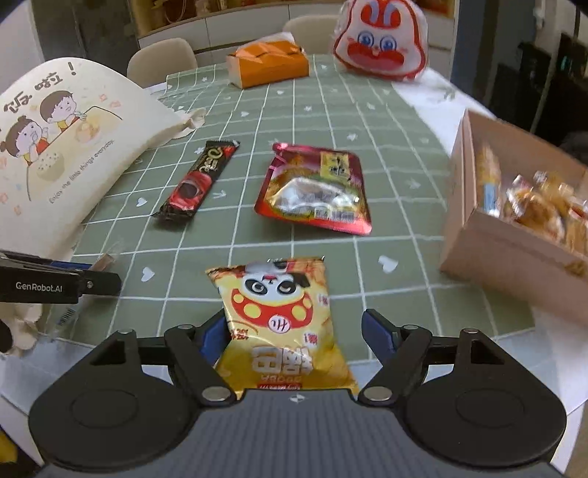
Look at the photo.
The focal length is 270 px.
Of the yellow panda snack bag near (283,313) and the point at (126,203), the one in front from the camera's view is the yellow panda snack bag near (283,313).
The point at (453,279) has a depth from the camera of 19 cm.
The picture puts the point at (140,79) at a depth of 102 cm.
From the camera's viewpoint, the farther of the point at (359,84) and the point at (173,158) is the point at (359,84).
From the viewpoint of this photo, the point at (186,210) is 24 cm away.
